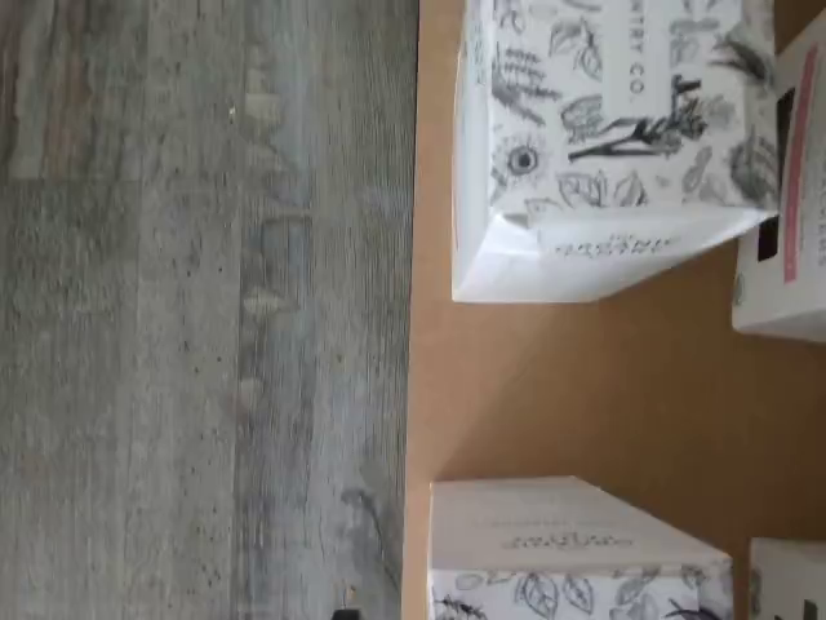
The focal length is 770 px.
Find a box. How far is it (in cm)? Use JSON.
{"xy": [543, 548], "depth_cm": 18.0}
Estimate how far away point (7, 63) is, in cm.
42.9
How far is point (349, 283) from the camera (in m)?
0.425
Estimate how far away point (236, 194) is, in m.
0.427
